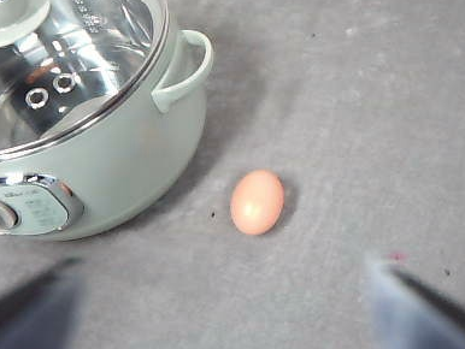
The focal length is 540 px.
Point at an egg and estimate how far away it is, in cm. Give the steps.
Position in the image: (257, 196)
Edge pixels: (257, 170), (257, 234)
Size in pixels = 234 - 170 = 64 px
Actual size ≈ 5.4 cm
Depth = focal length · actual size / size in pixels = 540 · 5.4 / 64 = 45.6 cm
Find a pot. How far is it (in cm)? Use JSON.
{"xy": [46, 100], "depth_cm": 52.8}
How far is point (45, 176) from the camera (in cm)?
39.4
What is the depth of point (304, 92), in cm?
53.5
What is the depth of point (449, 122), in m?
0.478
